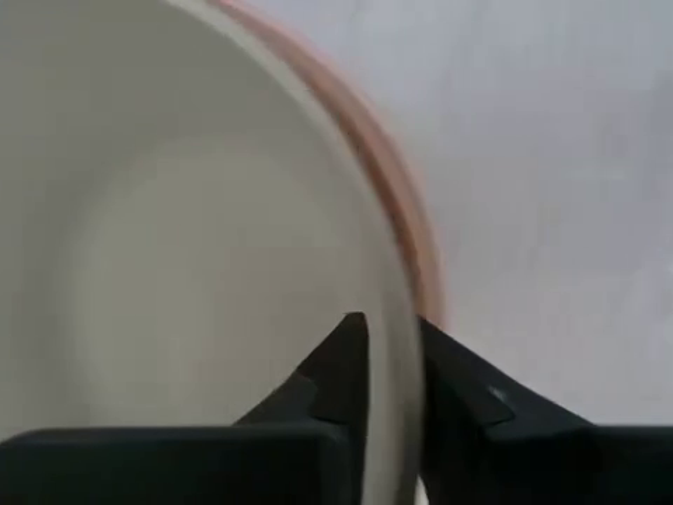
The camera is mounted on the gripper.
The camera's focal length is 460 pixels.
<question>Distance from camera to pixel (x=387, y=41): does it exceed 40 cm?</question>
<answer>No</answer>
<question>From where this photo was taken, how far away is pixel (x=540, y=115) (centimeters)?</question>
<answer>About 21.7 cm from the camera.</answer>
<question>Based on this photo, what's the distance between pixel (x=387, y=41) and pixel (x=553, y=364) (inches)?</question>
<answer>It's about 7.0 in.</answer>
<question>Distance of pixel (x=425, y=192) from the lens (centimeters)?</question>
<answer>About 21.8 cm from the camera.</answer>
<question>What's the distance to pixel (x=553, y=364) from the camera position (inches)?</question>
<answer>The camera is 8.8 in from pixel (x=553, y=364).</answer>
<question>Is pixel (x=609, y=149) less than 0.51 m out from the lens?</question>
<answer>Yes</answer>
